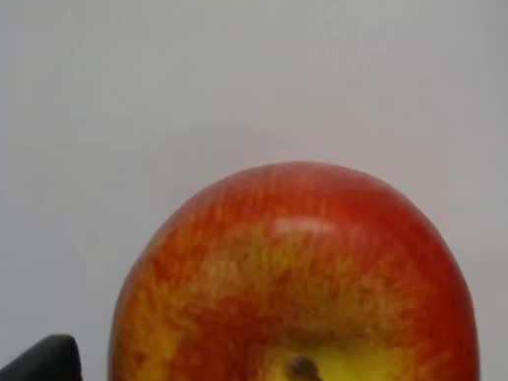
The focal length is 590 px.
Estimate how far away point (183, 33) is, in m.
0.165
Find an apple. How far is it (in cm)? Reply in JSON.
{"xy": [292, 280], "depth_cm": 10.8}
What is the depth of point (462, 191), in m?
0.175
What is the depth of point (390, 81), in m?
0.169
